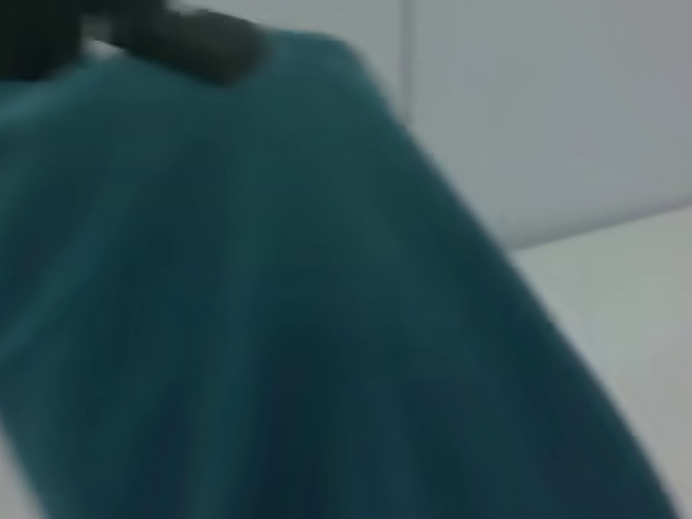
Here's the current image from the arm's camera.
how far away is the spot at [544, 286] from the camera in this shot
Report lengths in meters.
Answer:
0.862
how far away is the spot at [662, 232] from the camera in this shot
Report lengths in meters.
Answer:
1.051
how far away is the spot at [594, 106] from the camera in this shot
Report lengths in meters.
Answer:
0.999
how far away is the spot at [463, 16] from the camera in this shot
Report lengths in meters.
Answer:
0.894
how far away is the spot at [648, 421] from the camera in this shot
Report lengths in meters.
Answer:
0.585
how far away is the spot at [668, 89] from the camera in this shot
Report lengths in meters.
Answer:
1.049
